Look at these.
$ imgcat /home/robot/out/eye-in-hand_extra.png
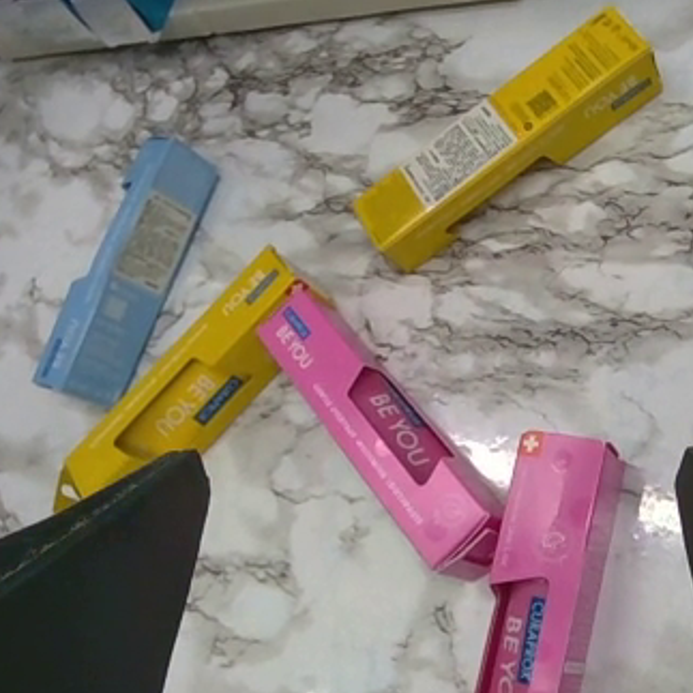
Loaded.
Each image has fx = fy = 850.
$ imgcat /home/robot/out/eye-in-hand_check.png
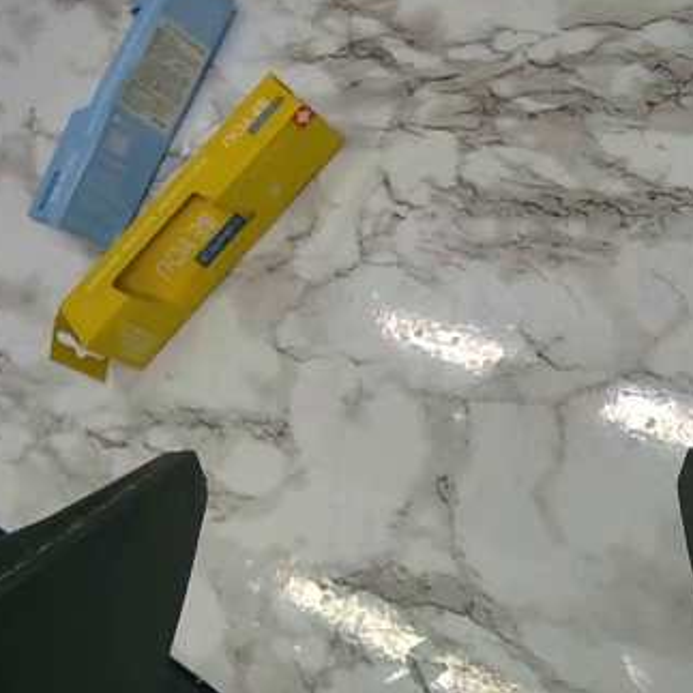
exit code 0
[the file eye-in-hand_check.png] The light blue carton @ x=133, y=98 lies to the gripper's left.
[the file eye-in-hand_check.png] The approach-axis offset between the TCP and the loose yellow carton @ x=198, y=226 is twenty-four centimetres.
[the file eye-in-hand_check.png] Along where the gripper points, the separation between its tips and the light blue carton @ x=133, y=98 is thirty-two centimetres.
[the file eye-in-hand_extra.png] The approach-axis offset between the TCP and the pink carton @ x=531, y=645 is four centimetres.
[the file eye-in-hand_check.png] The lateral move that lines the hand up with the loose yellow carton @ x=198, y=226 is thirteen centimetres left.
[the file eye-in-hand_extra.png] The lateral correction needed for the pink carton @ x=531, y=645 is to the right.
